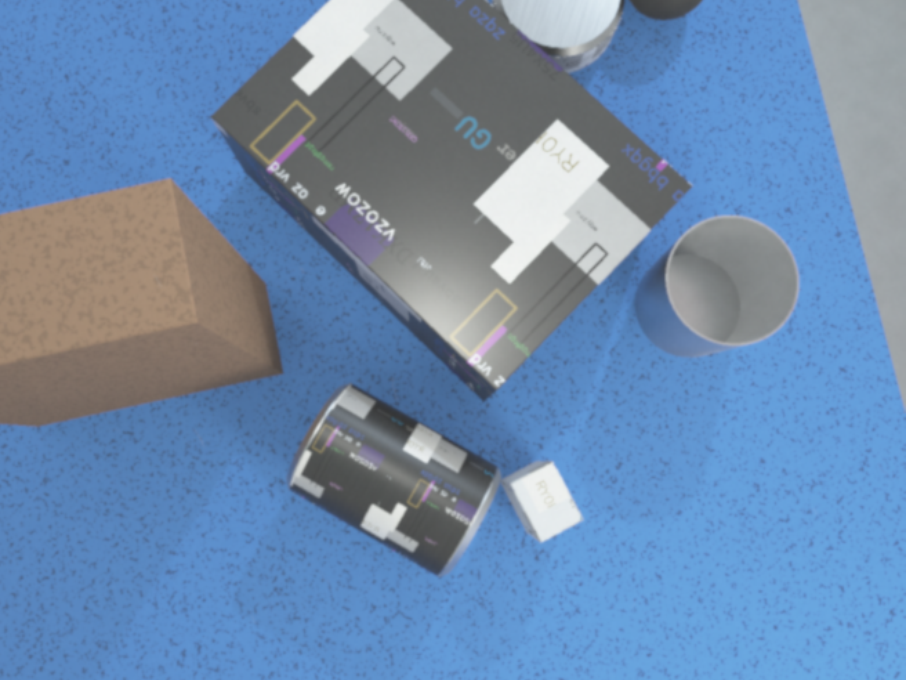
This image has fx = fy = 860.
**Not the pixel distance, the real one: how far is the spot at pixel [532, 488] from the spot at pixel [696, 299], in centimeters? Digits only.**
17.9

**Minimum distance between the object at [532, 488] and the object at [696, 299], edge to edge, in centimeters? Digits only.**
10.5

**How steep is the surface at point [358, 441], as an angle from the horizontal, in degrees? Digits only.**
15

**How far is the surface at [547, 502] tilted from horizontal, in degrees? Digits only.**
0

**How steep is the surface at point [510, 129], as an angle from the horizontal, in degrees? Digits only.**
0

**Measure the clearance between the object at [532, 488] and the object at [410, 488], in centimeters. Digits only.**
0.4

